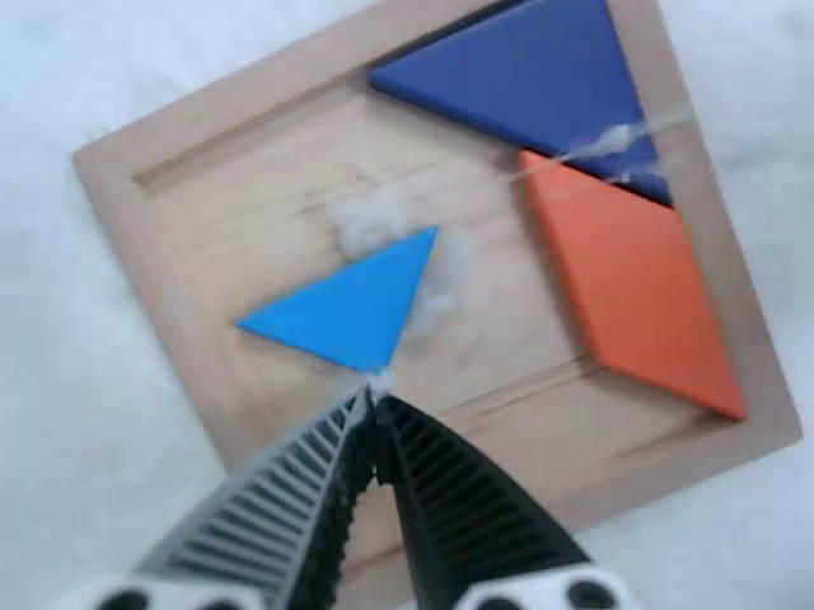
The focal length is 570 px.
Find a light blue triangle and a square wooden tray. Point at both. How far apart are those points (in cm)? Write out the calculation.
Light blue triangle: pixel (350, 306), depth ~ 12.6 cm
Square wooden tray: pixel (122, 164), depth ~ 12.0 cm
Offset in the image plane ~ 5.5 cm
Depth offset = 12.6 - 12.0 = 0.6 cm
Straight-line distance = sqrt(offset in the image plane**2 + depth offset**2) = sqrt(5.5**2 + 0.6**2) = 5.5 cm
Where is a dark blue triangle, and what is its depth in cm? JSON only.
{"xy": [528, 70], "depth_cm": 11.5}
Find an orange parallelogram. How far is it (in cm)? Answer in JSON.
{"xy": [630, 286], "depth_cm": 11.9}
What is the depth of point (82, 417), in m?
0.14
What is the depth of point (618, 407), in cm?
13.1
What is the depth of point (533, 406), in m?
0.13
